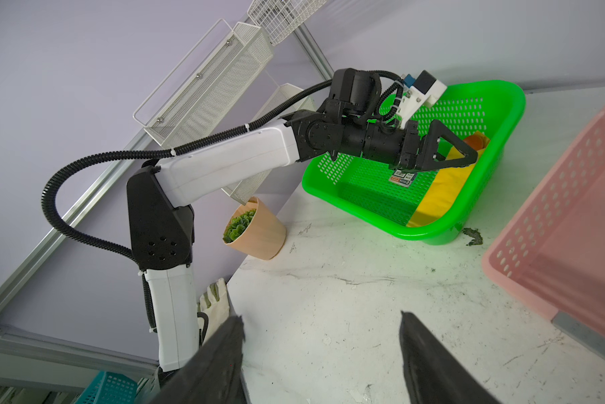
Q1. Please say distance from gripper finger tip until the pink basket at (564,257). Use centimetres. A rough figure will do. Write numbers in words.
A1. Thirty-two centimetres

Q2. How far is the green basket at (484,105) from where the fingertips are? Use centimetres. A rough figure will do. Write numbers in words.
A2. Forty-one centimetres

